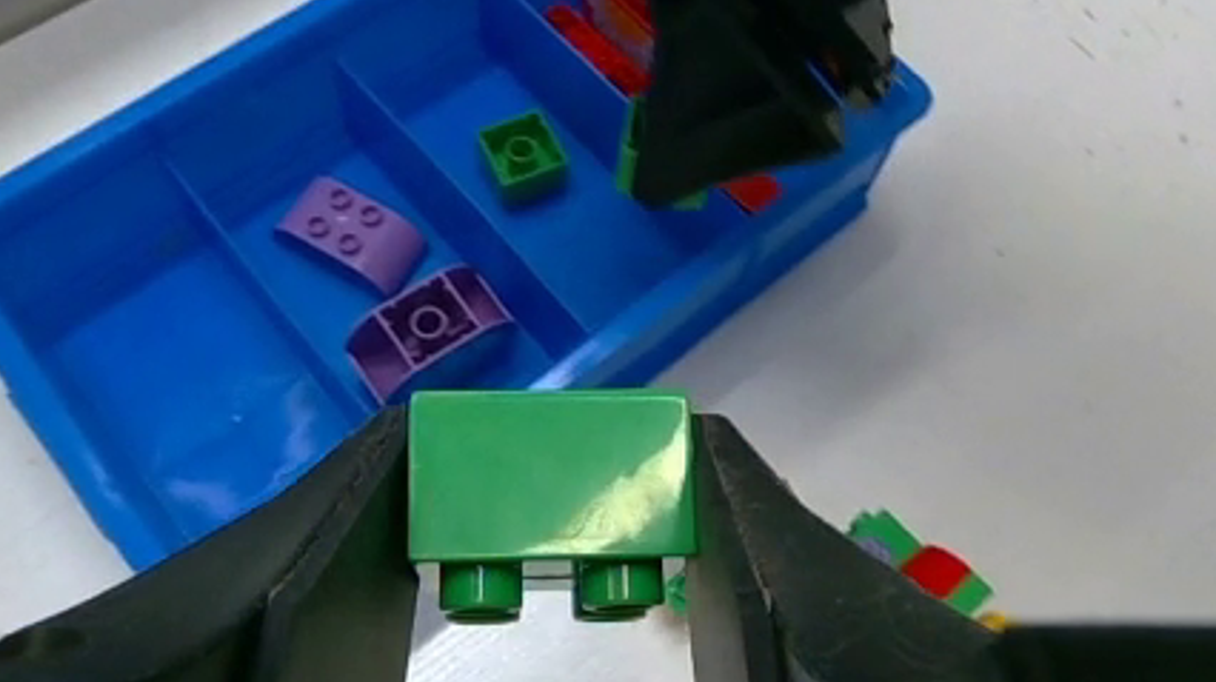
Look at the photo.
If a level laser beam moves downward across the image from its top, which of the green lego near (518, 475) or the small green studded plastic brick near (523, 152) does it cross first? the small green studded plastic brick
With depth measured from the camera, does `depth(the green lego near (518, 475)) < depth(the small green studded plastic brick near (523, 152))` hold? yes
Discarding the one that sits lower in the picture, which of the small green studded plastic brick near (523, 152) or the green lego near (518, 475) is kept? the small green studded plastic brick
